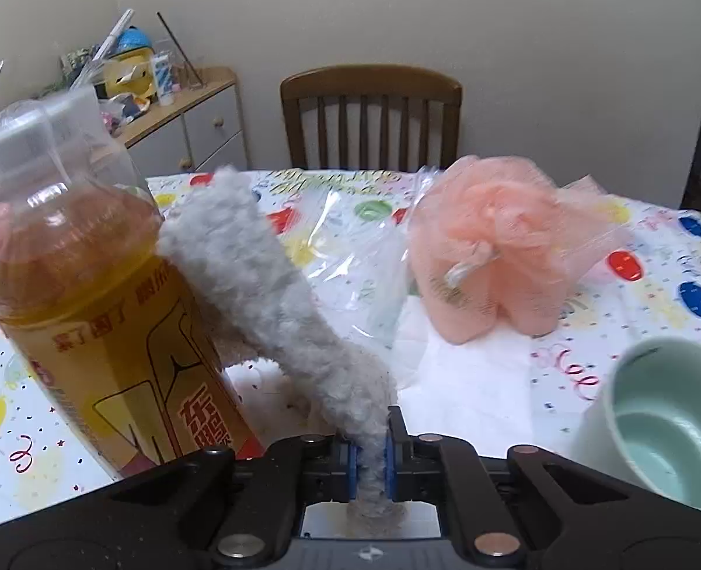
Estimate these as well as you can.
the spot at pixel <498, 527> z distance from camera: 6 centimeters
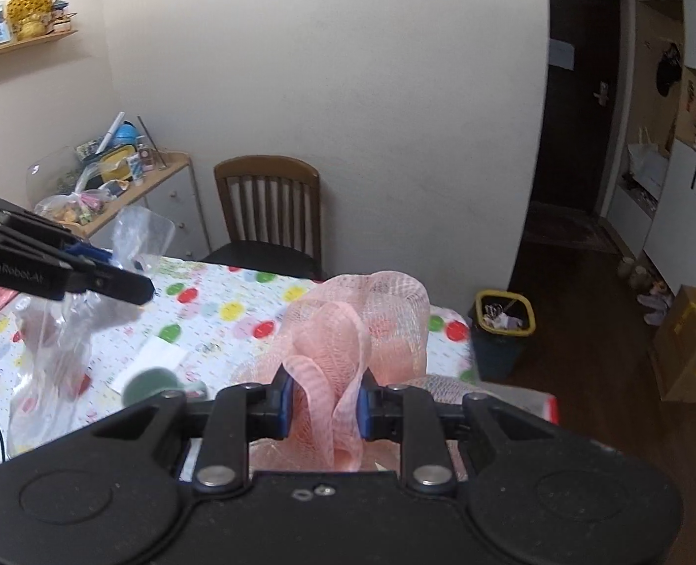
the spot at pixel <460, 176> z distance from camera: 113 centimeters
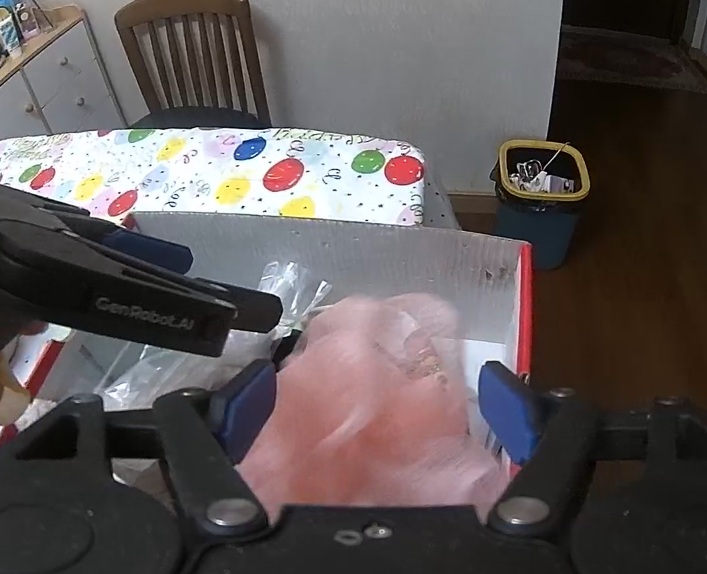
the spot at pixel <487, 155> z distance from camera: 127 centimeters
